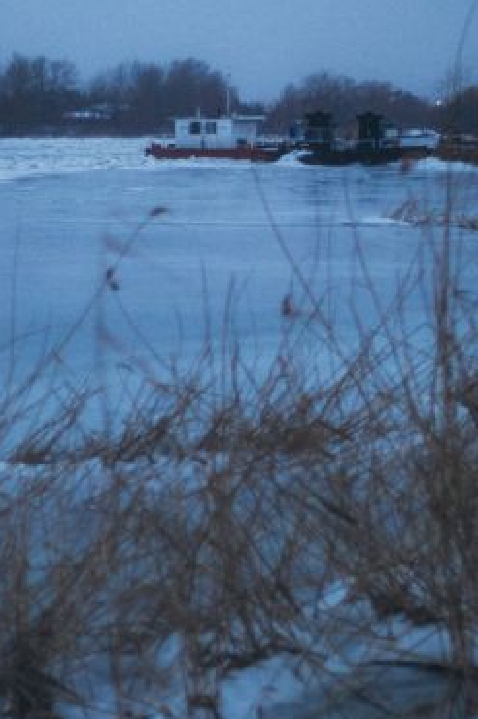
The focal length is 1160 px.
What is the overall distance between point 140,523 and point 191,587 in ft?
1.05

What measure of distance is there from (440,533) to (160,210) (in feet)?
3.33

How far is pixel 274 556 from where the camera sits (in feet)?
8.81

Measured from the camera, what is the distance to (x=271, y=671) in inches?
91.1

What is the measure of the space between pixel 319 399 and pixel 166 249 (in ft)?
26.1

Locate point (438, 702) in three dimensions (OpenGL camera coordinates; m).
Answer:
(0.36, -0.62, -2.13)

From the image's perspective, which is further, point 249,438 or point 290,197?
point 290,197

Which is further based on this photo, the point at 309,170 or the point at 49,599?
the point at 309,170

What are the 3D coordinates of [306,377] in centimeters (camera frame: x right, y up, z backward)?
(22, -6, -385)

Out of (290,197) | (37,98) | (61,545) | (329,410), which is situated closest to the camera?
(61,545)

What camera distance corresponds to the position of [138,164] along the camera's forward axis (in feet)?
122

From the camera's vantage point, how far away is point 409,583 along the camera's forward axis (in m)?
2.41

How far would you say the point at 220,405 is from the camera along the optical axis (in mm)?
4005

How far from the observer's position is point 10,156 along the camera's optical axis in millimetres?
39515

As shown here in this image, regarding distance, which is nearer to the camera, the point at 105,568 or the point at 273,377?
the point at 105,568

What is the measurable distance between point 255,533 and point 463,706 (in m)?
0.72

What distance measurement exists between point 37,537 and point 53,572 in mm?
550

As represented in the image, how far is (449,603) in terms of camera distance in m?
2.12

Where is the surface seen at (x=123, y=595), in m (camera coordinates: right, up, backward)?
(-0.23, -0.47, -2.38)

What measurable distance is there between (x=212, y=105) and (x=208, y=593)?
163ft

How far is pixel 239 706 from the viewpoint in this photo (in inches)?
86.7

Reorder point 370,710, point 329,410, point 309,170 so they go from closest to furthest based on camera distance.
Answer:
point 370,710 → point 329,410 → point 309,170

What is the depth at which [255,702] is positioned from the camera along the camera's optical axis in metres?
2.21
